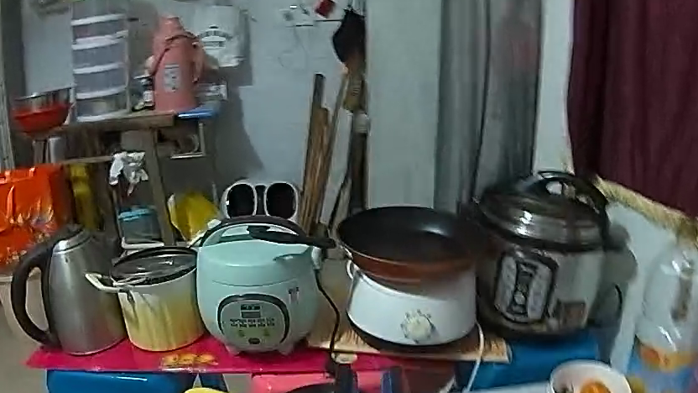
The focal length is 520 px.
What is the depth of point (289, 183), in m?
2.234
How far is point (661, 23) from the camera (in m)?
0.710
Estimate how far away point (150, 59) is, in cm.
185.0
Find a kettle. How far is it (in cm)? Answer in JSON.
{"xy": [84, 317], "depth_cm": 82.5}
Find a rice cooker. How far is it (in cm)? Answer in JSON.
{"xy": [257, 264], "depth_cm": 79.3}
